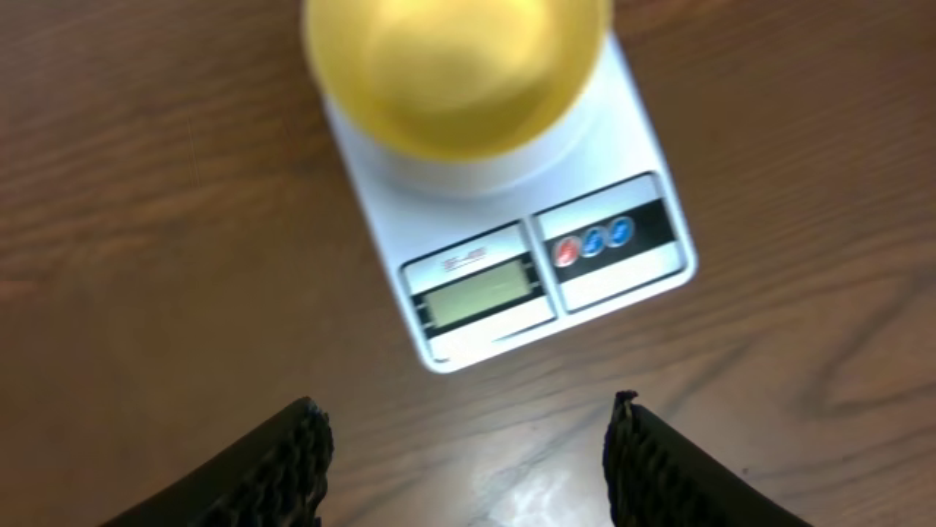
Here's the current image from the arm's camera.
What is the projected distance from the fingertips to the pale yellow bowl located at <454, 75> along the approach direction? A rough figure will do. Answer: I'd say 0.17 meters.
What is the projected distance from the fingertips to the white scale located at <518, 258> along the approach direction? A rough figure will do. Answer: I'd say 0.15 meters.
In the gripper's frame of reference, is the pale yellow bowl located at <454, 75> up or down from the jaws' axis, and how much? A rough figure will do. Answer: Go 0.05 meters up.
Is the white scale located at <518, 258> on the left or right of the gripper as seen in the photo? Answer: It's right for the white scale located at <518, 258>.
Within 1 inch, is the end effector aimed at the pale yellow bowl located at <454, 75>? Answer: No.
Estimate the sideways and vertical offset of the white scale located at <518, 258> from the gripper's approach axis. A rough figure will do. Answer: You'd move 0.02 meters right and 0.03 meters down.
